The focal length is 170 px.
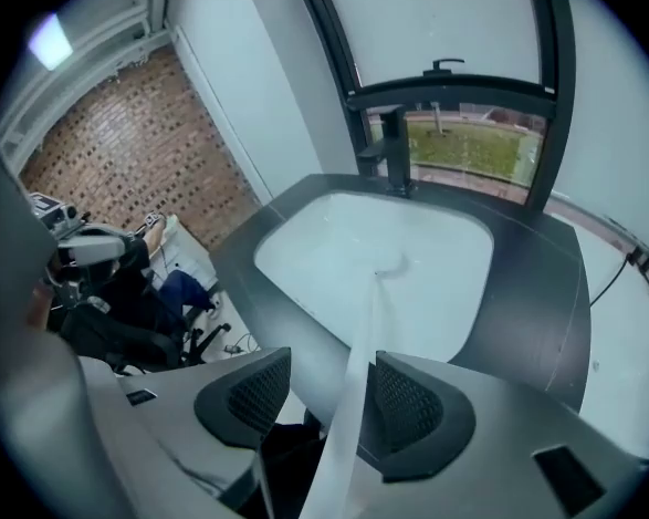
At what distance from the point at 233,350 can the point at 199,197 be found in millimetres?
1963

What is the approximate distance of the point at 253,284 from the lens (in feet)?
1.311

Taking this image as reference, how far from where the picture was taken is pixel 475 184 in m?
0.670

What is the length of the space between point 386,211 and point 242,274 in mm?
421

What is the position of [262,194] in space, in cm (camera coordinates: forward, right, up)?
(216.8, -85.4, 89.9)

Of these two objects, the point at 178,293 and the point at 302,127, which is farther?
the point at 178,293

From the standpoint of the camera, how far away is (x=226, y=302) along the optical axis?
1.924 metres

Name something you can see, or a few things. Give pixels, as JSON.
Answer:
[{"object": "white handle", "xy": [363, 348]}]

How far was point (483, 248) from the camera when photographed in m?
0.259

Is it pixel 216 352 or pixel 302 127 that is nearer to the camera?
pixel 302 127

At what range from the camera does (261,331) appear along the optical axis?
1.023 feet

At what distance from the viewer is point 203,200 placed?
197.0 centimetres

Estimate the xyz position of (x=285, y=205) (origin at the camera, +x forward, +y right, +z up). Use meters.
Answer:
(0.611, -0.146, 0.204)

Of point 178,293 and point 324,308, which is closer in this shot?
point 324,308

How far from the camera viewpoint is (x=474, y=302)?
21.5 cm

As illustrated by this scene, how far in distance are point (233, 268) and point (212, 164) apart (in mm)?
2253

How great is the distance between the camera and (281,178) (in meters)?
1.418

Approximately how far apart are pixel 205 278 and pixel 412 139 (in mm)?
2447
